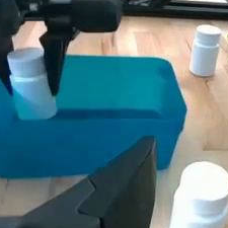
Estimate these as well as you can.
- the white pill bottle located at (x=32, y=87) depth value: 33.1 centimeters.
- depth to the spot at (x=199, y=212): 21.7 centimeters.
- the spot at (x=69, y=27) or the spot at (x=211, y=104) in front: The spot at (x=69, y=27).
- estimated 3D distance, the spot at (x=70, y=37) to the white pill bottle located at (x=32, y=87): 6.1 centimeters.
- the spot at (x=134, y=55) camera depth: 54.0 centimeters.
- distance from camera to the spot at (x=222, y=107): 42.0 centimeters.
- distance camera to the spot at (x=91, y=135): 29.3 centimeters.
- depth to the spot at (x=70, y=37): 31.4 centimeters.
